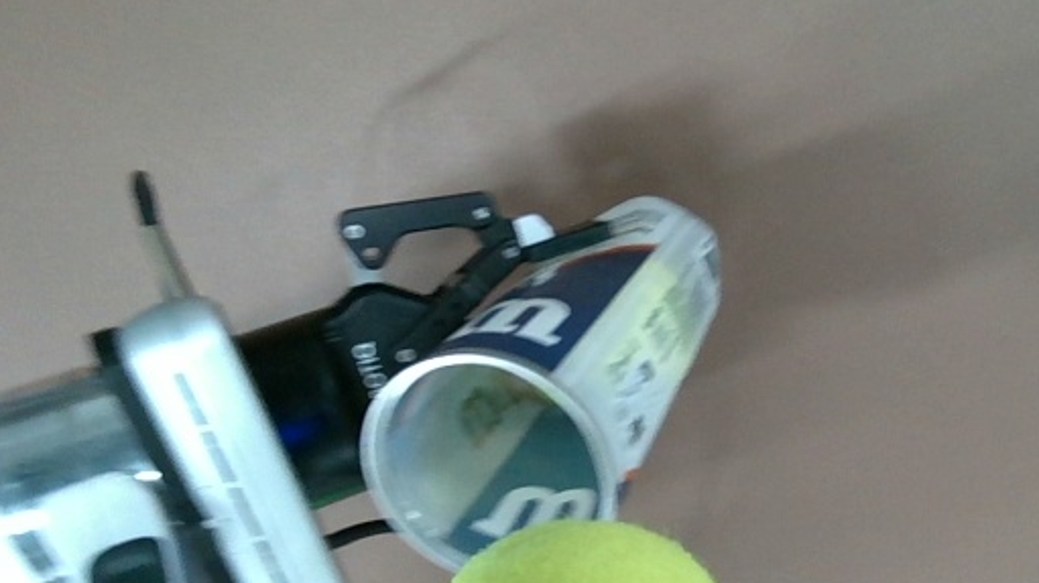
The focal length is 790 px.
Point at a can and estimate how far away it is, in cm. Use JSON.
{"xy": [525, 425], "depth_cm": 27.9}
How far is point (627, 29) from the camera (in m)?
0.351
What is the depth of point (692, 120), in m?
0.362
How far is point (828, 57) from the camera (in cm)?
33.6
